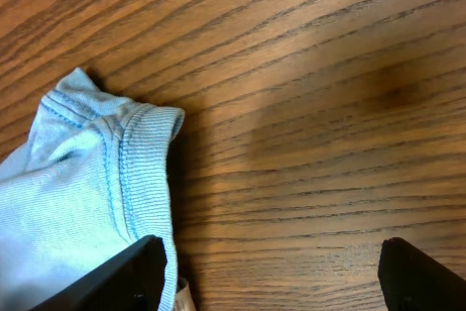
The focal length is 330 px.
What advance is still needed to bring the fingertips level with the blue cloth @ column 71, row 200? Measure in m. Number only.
0.051
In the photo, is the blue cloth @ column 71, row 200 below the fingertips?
no
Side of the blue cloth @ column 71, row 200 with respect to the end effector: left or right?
left
